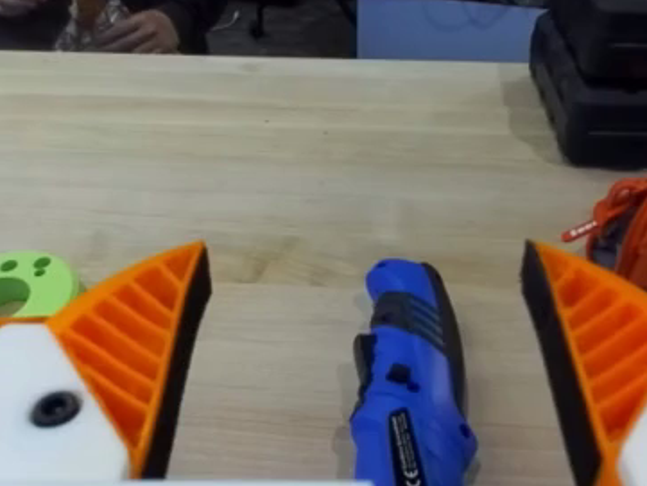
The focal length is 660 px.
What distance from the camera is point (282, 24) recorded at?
259.8 centimetres

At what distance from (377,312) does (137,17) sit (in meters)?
0.927

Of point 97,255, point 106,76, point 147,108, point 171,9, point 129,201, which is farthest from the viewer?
point 171,9

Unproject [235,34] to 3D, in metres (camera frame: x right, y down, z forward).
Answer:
(-0.336, -0.803, 2.538)

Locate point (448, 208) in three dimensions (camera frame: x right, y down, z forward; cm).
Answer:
(8.8, -2.4, 45.4)

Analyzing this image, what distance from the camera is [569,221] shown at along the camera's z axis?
439mm

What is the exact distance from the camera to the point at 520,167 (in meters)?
0.489

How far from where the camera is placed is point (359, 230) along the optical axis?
1.444 feet

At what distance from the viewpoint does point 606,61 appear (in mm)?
438

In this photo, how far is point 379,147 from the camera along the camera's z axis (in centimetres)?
51.5

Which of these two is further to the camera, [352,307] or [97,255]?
[97,255]

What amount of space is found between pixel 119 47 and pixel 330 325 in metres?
0.857

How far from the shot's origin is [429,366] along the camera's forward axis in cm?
30.5

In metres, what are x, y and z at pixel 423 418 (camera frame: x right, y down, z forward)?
(0.043, 0.076, 0.281)

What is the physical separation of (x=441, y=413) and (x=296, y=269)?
156mm

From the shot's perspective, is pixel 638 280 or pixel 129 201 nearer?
pixel 638 280

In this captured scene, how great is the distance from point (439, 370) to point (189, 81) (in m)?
0.410

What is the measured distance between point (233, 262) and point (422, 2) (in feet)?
4.014

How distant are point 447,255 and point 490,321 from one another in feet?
0.197

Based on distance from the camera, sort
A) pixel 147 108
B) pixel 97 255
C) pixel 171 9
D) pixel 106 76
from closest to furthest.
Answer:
pixel 97 255 < pixel 147 108 < pixel 106 76 < pixel 171 9

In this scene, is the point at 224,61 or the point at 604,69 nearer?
the point at 604,69

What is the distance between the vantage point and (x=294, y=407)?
33.8 cm

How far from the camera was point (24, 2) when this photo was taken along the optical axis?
42.93 inches
